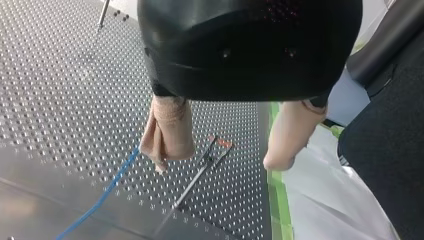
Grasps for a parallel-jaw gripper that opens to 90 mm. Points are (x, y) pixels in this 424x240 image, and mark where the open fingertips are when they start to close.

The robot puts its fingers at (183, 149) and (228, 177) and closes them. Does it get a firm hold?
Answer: No

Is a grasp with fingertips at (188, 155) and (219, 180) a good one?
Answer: No

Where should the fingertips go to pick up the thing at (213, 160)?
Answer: [[198, 143], [228, 164]]

